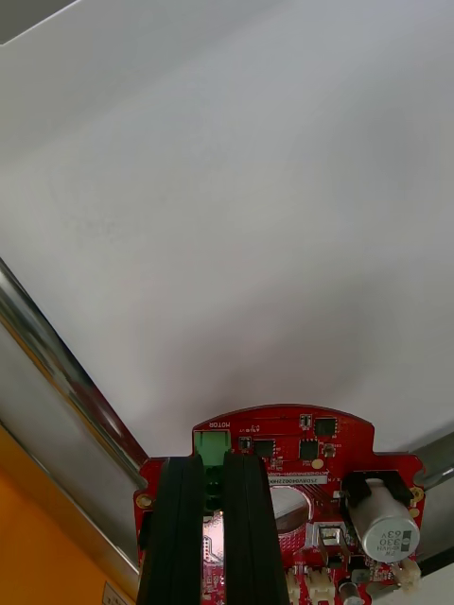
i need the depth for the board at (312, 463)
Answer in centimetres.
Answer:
Looks like 11.9cm.
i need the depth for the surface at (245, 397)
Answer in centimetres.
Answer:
Looks like 15.3cm.
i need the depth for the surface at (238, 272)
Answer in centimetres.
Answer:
Looks like 13.6cm.
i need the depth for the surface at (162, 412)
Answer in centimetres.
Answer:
Looks like 15.2cm.
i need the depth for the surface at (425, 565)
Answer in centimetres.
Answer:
Looks like 15.1cm.
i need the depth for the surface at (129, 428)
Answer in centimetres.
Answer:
Looks like 15.2cm.
